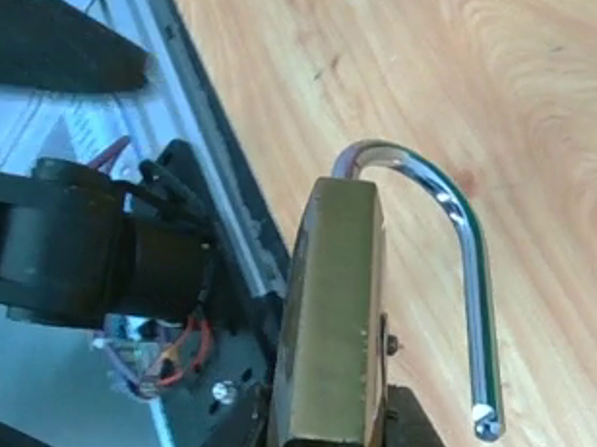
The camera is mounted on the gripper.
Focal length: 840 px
### So how far away from us is the surface at x=128, y=327 in this picture (centimetres)? Leave out the unit.
59.9

### Give the 3D distance separating the surface at x=260, y=244 and the surface at x=142, y=124. (Unit: centimetres) Leave out the unit.
17.5

### Determine the distance from the surface at x=163, y=103 to the surface at x=2, y=62. (Unit: centimetres) Leave out the unit.
51.1

### Tell me the distance from the viewpoint to the surface at x=163, y=103. (Unit: centimetres) Leave out the unit.
62.6

### Compared to the surface at x=2, y=62, how much farther from the lens is the surface at x=427, y=386 (centimetres)? Leave out the unit.
27.8

### Compare the depth of the surface at x=291, y=24 and the surface at x=142, y=124. Which is farther?
surface at x=142, y=124

